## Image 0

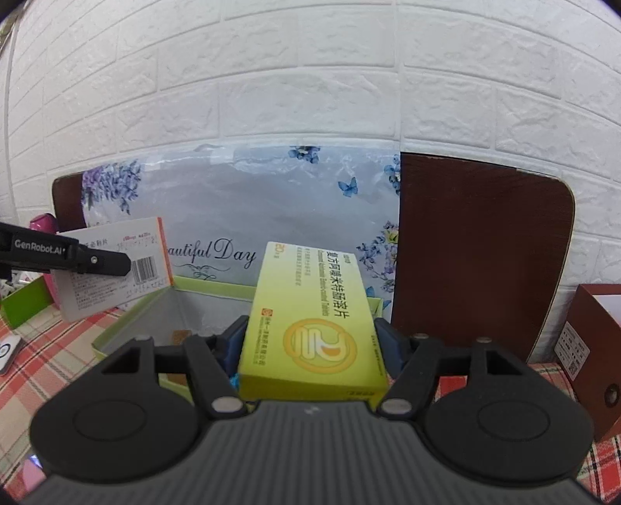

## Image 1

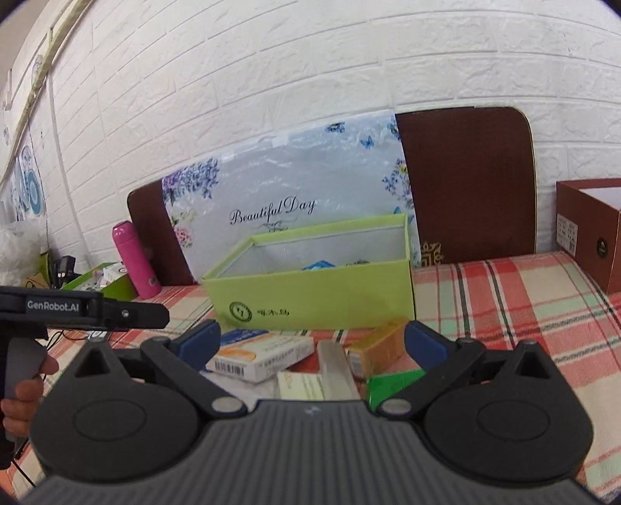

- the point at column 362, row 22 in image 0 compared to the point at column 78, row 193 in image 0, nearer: point at column 362, row 22 in image 0
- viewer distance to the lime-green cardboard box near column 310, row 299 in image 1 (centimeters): 34.5
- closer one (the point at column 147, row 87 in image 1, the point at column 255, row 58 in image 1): point at column 255, row 58 in image 1
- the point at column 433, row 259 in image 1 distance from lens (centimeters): 44.7
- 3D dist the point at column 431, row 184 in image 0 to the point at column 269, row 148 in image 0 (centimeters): 16.6
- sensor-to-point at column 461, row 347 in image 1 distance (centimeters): 8.1
